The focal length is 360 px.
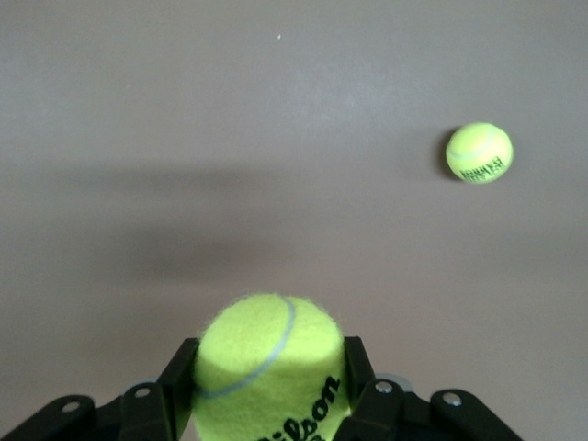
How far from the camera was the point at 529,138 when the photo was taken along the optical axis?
1.448ft

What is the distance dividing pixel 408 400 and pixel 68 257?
471mm

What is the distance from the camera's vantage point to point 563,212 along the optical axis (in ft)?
1.538

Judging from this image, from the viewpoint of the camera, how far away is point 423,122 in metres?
0.431

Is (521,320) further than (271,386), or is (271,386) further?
(521,320)

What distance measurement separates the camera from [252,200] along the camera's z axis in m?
0.445

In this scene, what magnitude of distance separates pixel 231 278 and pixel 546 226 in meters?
0.427

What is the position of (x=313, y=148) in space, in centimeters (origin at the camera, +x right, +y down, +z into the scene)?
(2.1, -8.9, 43.2)

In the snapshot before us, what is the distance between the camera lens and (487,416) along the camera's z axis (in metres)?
0.096

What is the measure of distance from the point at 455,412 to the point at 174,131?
405mm

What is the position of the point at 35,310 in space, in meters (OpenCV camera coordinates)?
(-0.347, 0.118, 0.468)

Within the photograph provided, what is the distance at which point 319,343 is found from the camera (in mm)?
131

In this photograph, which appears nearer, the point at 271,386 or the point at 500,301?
the point at 271,386

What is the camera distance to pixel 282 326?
13.3 cm

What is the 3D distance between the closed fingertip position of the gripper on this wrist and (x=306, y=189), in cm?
29.9

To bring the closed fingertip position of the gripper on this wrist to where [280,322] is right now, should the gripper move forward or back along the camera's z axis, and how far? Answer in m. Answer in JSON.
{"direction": "back", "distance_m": 0.029}

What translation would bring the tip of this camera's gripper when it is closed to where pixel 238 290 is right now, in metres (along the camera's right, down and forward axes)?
(-0.066, 0.032, 0.310)

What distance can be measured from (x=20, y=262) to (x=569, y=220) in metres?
0.720

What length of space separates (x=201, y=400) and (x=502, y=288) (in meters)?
0.488

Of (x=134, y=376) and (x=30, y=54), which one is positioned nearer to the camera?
(x=30, y=54)

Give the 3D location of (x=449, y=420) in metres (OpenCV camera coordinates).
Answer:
(0.042, 0.054, 0.095)

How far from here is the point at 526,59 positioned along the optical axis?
1.367ft

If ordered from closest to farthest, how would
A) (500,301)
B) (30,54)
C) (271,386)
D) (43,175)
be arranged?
1. (271,386)
2. (30,54)
3. (43,175)
4. (500,301)

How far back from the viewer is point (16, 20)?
38.1 centimetres

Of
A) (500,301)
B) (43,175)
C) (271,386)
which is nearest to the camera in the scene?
(271,386)

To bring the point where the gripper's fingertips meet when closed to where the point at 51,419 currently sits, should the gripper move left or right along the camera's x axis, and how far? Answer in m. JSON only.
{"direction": "left", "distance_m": 0.057}

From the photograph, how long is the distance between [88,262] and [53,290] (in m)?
0.064
